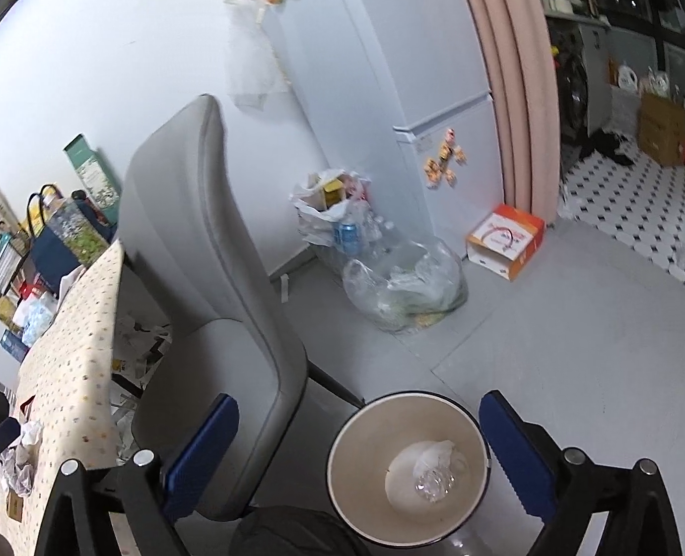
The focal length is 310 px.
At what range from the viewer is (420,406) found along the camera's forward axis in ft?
1.468

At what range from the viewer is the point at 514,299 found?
35.94 inches

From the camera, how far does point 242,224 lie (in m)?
0.407

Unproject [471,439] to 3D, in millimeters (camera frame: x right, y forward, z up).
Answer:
(196, 385, -242)

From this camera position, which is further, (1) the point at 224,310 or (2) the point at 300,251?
(2) the point at 300,251

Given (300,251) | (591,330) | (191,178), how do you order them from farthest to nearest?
(300,251) → (591,330) → (191,178)

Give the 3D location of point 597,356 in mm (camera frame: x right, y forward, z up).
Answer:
(771, 658, -217)

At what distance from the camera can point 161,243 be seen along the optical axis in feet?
1.969

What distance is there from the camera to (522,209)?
40.92 inches

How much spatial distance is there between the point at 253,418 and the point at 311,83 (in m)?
0.971

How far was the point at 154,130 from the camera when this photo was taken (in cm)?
82.5

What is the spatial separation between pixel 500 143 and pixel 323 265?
2.998 feet

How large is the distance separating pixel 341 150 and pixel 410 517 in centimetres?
111.7

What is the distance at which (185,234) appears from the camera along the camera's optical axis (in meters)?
0.563

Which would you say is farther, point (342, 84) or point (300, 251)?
point (300, 251)

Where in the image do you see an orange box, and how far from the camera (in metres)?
(507, 240), 0.964 metres

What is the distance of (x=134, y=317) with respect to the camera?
107.9cm

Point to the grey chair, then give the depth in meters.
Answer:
[199,275], 0.620 meters

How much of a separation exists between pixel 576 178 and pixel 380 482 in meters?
1.659
